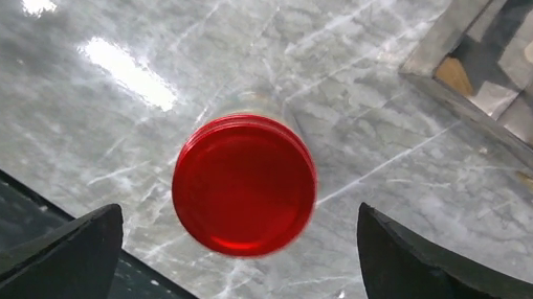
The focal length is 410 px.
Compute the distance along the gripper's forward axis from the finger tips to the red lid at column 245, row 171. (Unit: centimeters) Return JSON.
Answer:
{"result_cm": 2.7}
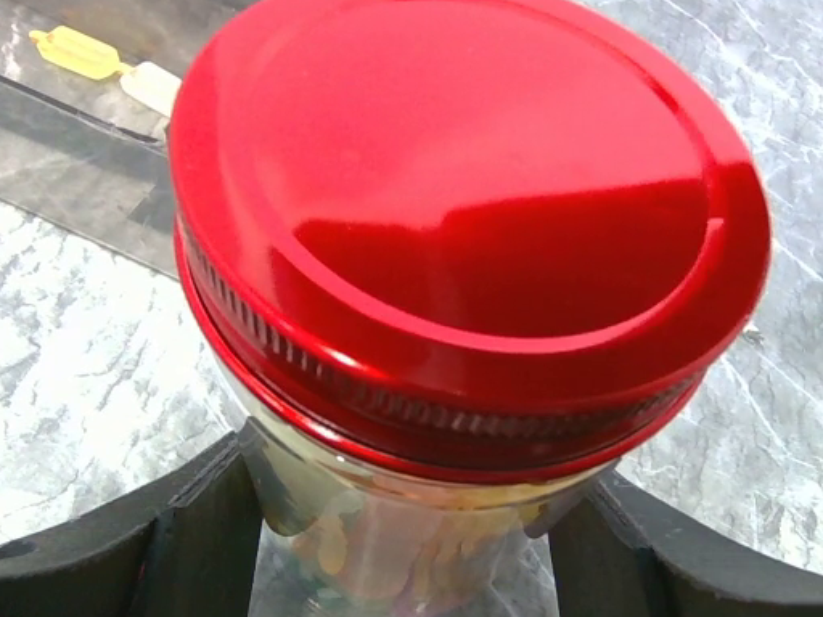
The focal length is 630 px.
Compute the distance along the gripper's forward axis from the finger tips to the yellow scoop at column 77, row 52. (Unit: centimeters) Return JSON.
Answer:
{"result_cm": 16.1}
